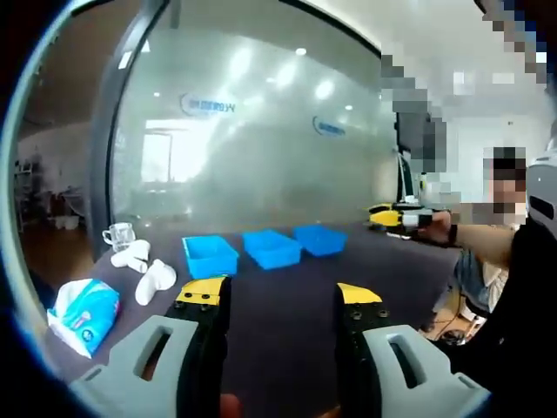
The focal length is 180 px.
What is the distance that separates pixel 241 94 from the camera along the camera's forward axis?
27.08 inches

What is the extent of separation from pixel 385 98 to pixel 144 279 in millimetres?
1717

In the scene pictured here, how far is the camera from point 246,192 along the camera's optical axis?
76.6 centimetres

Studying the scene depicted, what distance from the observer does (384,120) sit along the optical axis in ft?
3.733

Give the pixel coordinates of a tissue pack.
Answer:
(83, 312)

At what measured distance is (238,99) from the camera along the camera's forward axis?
2.248 ft

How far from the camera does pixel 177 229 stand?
65.4cm

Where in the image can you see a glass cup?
(117, 233)

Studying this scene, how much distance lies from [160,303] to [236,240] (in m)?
0.440

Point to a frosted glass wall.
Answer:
(252, 148)

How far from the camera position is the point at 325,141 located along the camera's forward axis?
91.1 cm

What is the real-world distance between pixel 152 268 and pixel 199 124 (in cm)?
57.1

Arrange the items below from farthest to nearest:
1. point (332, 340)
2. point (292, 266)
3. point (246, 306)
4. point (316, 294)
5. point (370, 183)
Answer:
point (370, 183), point (292, 266), point (316, 294), point (246, 306), point (332, 340)

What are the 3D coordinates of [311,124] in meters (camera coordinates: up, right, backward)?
(0.399, 0.138, -0.861)

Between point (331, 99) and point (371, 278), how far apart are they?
92.4cm

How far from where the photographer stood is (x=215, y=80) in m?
0.625

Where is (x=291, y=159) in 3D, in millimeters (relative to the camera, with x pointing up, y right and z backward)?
(207, 35, -838)

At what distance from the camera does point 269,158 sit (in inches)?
31.11

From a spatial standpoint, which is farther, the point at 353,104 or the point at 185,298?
the point at 353,104

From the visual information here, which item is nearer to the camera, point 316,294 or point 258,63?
point 316,294
